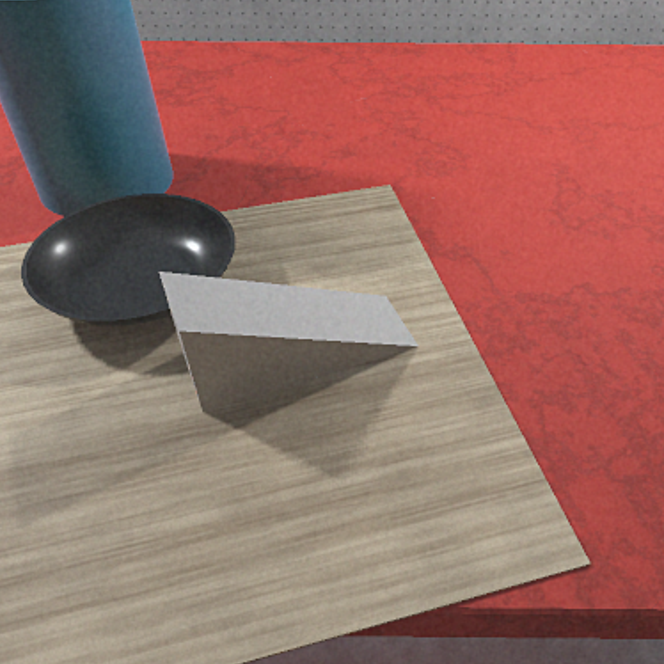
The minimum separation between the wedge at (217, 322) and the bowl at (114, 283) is 1.0 cm.
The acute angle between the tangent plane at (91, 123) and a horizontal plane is 90 deg.
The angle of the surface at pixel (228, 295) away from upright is 65 deg.
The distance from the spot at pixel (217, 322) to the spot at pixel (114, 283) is 13.5 cm.
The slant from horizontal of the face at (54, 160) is 90 deg.
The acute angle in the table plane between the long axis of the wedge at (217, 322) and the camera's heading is 73 deg.
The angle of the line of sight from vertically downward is 47 deg.
